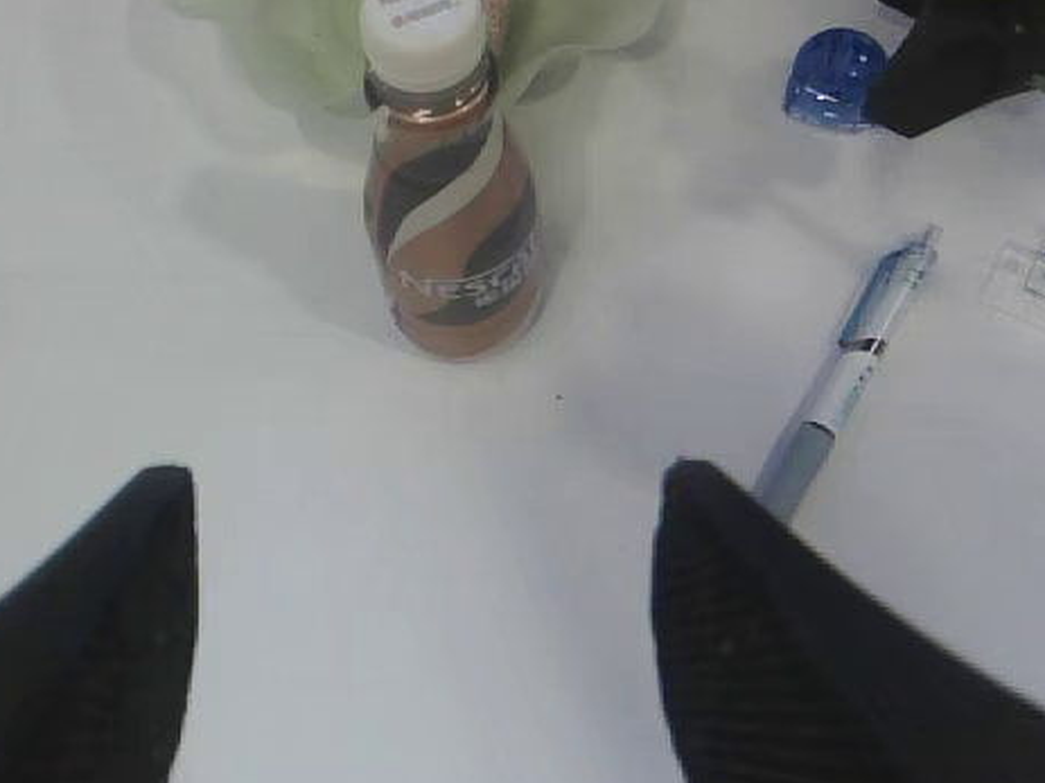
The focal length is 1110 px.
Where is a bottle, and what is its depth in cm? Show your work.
Pixel: (450, 206)
Endpoints: (368, 175), (516, 145)
Apparent span = √((516 - 368)² + (175 - 145)²) = 151 px
True span ≈ 4.5 cm
Distance = focal length · true span / apparent span = 1110 · 4.5 / 151 = 33.1 cm
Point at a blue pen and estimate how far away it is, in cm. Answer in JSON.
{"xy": [901, 274], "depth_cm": 39.5}
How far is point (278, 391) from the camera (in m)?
0.410
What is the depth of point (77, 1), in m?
0.523
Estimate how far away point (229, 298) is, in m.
0.432
